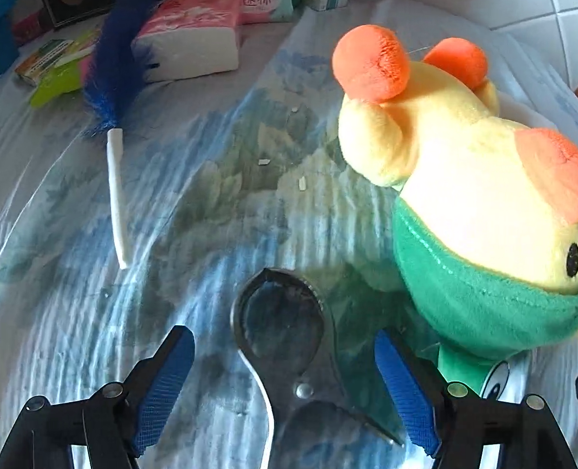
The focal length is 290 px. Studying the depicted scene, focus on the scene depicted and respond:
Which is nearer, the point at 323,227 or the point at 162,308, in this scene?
the point at 162,308

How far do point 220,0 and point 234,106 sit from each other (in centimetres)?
13.5

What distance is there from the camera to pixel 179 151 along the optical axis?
0.19 m

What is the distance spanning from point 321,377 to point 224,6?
296 millimetres

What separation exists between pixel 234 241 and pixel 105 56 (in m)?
0.19

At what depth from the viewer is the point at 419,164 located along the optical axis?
0.11m

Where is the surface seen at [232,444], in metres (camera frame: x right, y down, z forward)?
(-0.027, 0.101, 0.115)

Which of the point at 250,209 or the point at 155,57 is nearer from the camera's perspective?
the point at 250,209

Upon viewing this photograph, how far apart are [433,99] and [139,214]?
17.1 cm

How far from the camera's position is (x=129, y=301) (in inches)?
5.62

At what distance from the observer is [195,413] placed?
0.12 meters

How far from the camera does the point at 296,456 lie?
0.11 metres

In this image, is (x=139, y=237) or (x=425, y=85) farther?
(x=139, y=237)

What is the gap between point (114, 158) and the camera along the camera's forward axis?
0.15 m

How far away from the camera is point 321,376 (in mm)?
128

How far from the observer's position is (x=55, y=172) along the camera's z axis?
0.18 m

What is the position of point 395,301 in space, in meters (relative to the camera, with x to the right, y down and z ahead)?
(0.057, 0.035, 0.149)
